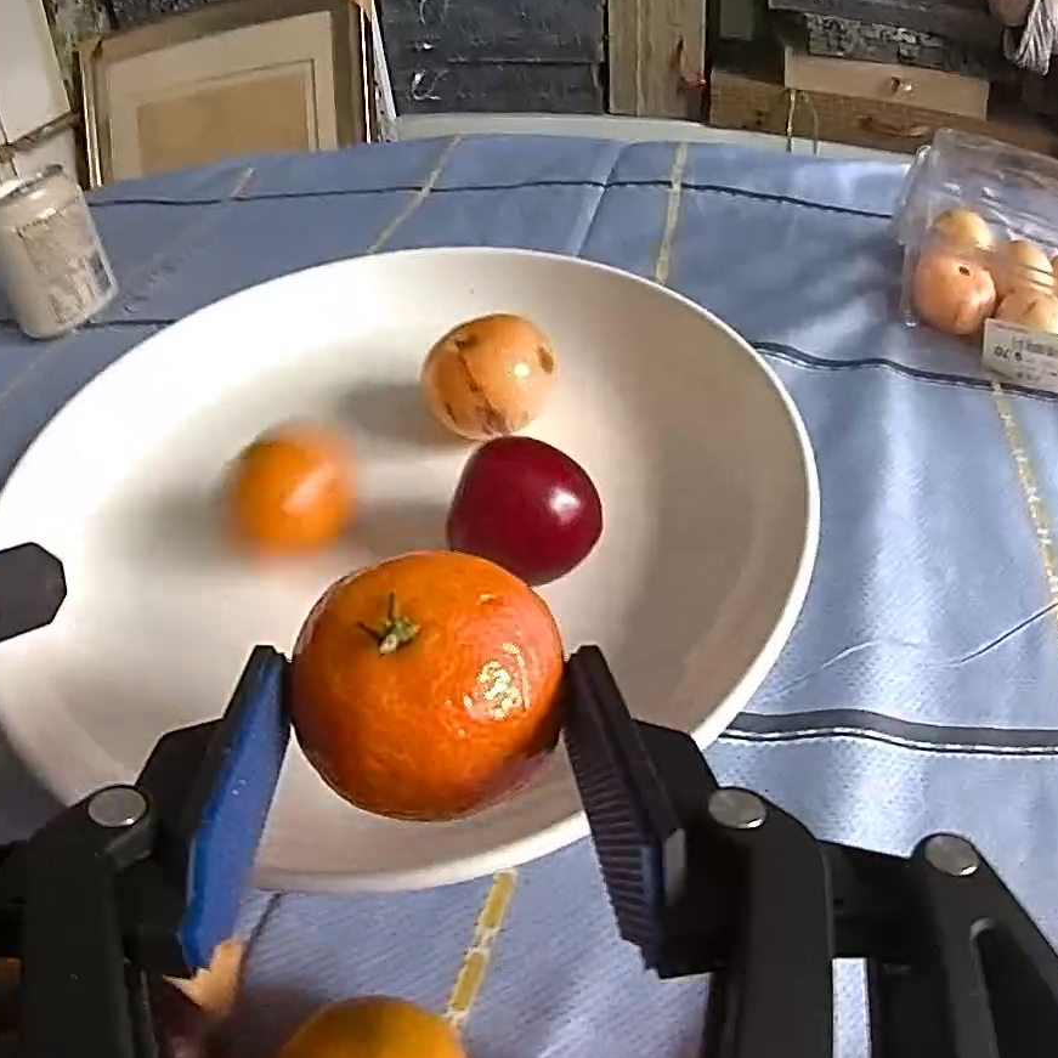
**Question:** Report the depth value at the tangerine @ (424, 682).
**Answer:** 10.2 centimeters

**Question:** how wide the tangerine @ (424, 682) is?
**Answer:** 4.1 centimeters

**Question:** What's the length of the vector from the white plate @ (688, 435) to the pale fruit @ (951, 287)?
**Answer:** 16.5 centimeters

